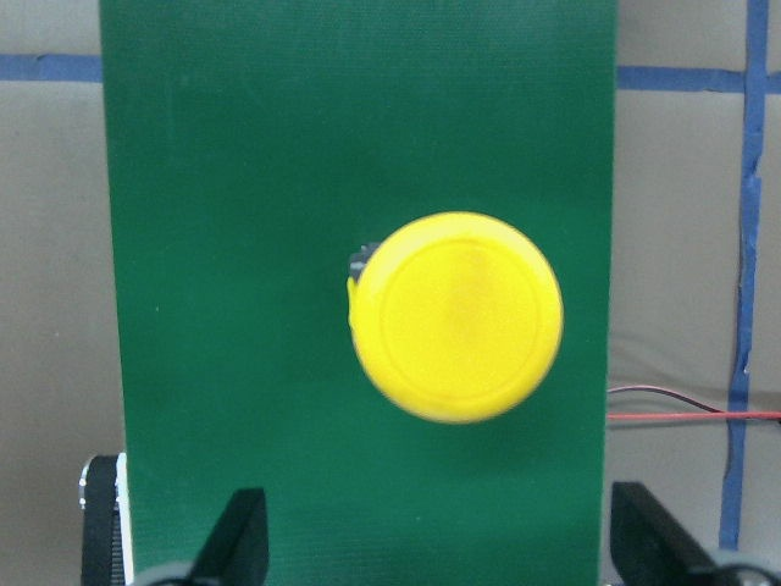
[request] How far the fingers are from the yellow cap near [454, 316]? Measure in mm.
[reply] About 58 millimetres
